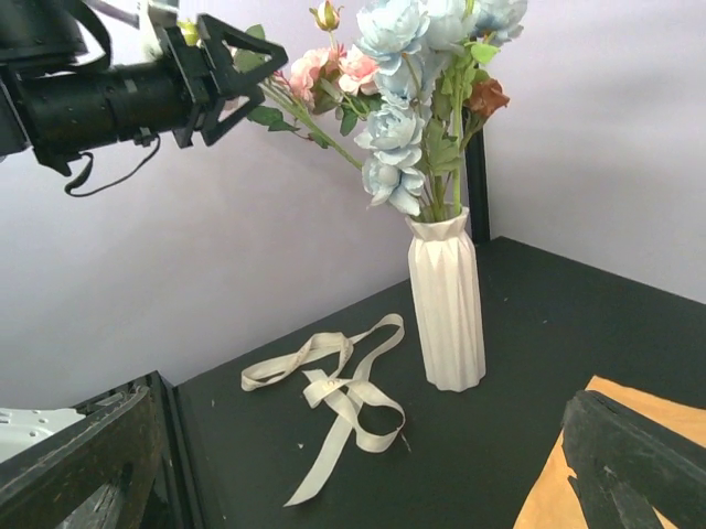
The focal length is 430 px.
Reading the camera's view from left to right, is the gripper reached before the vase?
yes

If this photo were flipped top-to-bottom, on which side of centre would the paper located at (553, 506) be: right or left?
right

